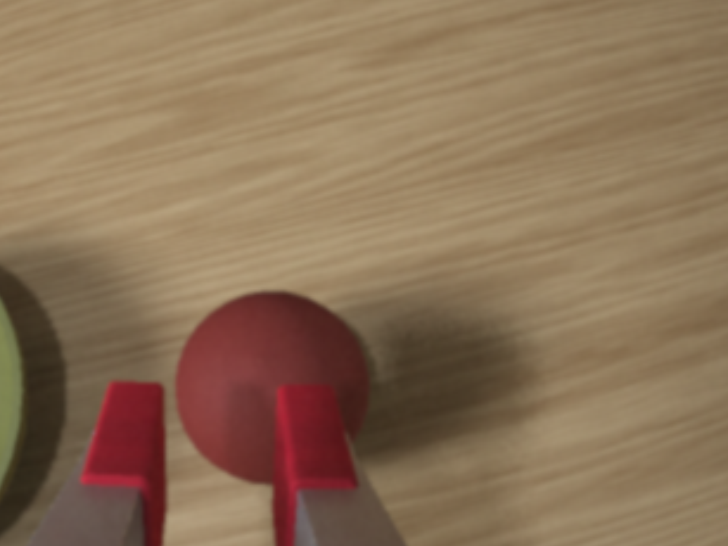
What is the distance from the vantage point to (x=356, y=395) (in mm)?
214

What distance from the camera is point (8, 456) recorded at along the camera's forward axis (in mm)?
213

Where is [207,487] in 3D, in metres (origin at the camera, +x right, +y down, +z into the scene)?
(-0.049, 0.070, 0.245)

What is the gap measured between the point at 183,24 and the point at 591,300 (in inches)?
7.72

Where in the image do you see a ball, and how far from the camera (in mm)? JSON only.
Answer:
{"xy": [252, 369], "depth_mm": 200}

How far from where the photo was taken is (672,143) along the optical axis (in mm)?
285

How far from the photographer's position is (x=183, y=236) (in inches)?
10.92

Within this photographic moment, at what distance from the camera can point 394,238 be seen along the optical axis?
275 mm

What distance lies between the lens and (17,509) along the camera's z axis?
0.793ft

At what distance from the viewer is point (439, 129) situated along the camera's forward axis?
0.290 metres

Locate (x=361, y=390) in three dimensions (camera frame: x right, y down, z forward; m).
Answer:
(0.000, 0.032, 0.216)

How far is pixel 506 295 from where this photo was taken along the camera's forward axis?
0.266m
